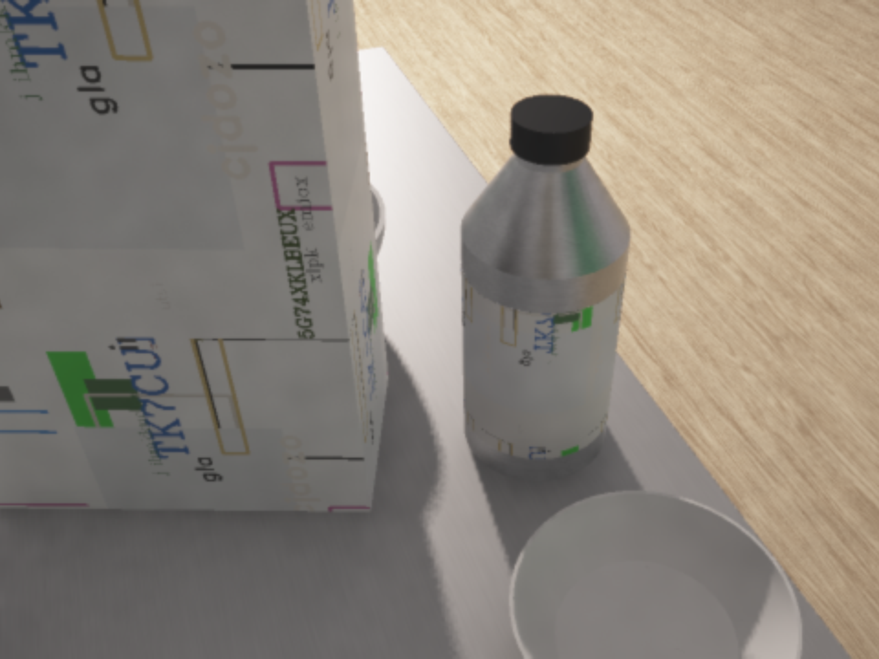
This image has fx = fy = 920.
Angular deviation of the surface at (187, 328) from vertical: 0 degrees
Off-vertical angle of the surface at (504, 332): 0 degrees
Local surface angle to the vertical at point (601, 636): 90 degrees
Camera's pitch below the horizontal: 41 degrees
